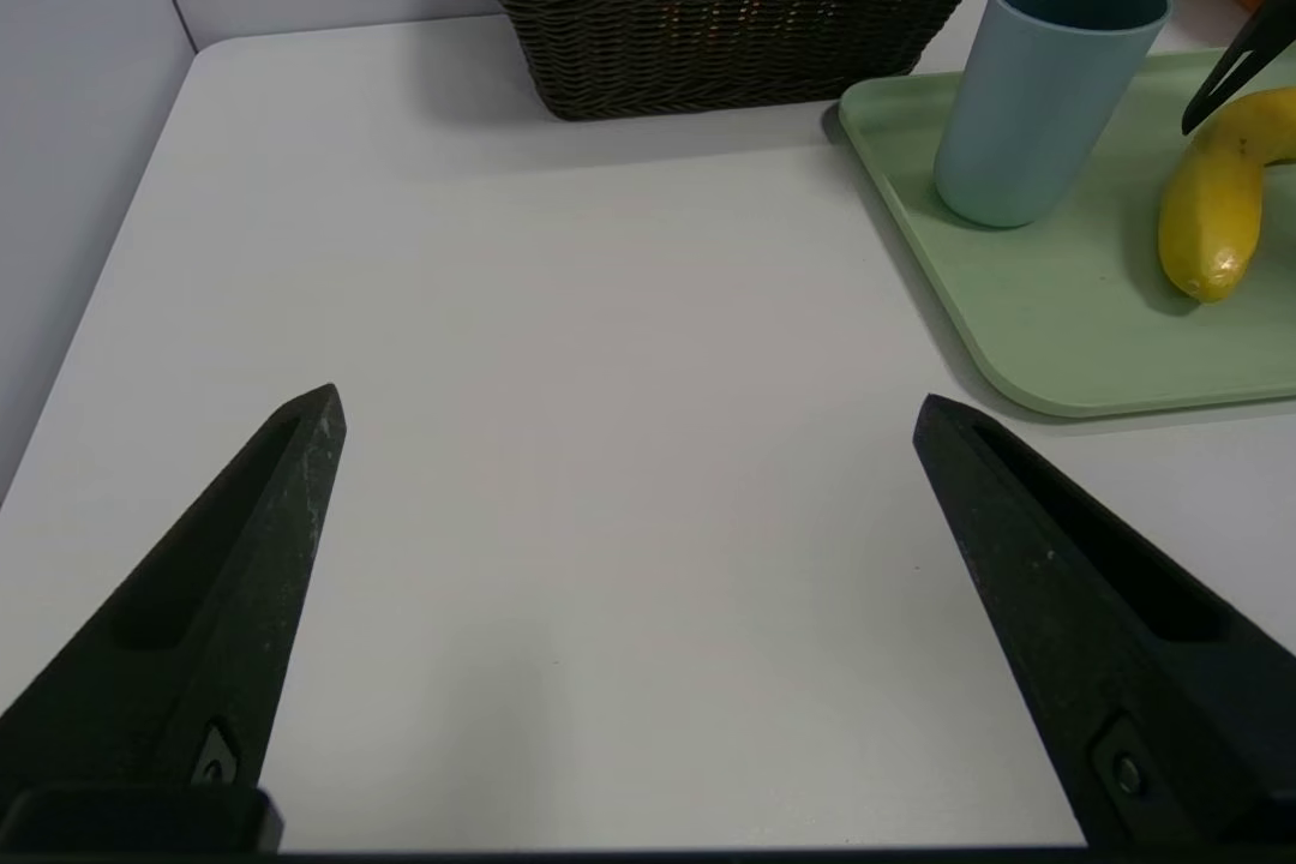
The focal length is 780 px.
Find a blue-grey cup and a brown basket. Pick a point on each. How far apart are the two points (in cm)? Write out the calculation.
Blue-grey cup: at (1057, 52), depth ≈ 32.5 cm
Brown basket: at (630, 58), depth ≈ 44.5 cm
Offset in the image plane ≈ 18.1 cm
Depth offset = 44.5 - 32.5 = 12.0 cm
Total distance = √(offset in the image plane² + depth offset²) = √(18.1² + 12.0²) = 21.7 cm
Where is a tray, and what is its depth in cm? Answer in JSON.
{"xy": [1089, 340], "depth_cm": 35.0}
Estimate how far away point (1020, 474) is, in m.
0.103
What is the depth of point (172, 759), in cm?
6.7
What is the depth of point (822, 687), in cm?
26.3
